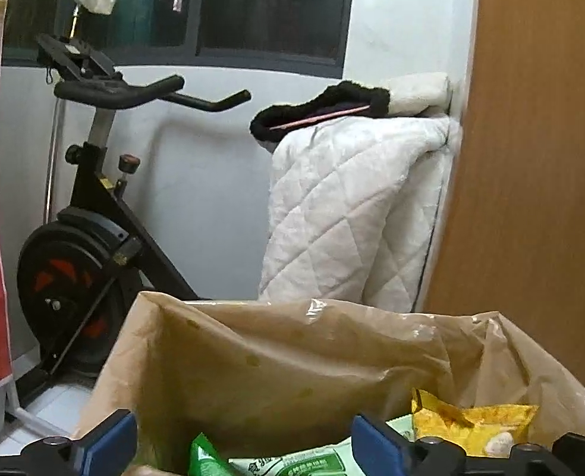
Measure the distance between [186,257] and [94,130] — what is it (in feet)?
1.737

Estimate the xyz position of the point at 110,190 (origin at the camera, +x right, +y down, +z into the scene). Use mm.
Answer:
(-470, -136, 1104)

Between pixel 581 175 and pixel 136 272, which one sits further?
pixel 136 272

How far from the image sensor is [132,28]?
1517 mm

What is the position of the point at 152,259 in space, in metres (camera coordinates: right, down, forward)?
(-0.361, 0.051, 1.119)

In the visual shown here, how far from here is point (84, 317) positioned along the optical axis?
1.156 metres

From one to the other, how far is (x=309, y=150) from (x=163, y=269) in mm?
512

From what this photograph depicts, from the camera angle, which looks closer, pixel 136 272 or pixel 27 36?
pixel 136 272

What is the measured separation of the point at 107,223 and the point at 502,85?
97.5 cm

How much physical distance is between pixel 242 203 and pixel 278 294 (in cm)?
60.8

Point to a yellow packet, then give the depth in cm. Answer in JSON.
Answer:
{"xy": [472, 423], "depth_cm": 28.1}

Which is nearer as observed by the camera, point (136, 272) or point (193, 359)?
point (193, 359)

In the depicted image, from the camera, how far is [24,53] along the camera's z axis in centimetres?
128.5

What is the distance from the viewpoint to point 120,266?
42.89 inches

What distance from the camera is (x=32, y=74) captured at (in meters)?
1.303

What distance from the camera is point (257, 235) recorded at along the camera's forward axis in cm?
136.4

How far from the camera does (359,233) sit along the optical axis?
2.443 ft

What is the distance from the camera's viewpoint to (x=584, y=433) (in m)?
0.229
